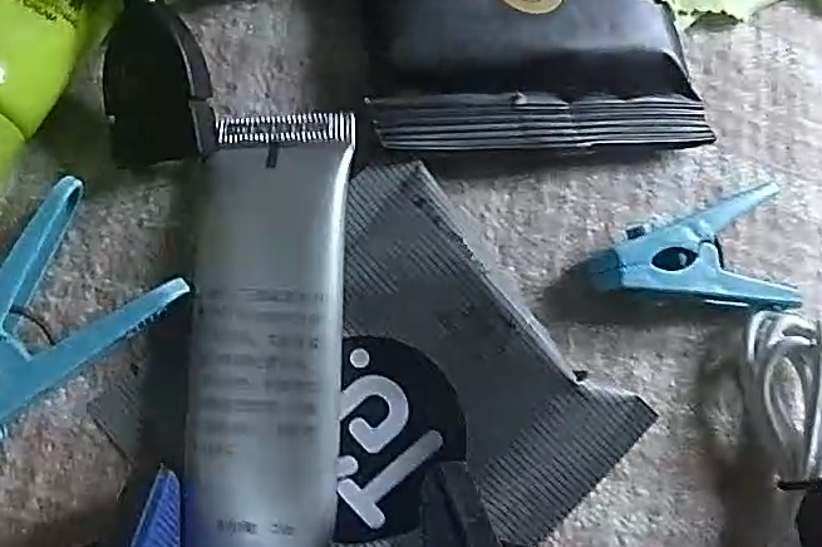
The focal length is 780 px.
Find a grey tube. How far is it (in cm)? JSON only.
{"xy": [271, 220], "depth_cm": 13.2}
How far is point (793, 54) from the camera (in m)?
0.180
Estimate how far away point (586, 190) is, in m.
0.160
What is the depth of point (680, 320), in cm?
15.7
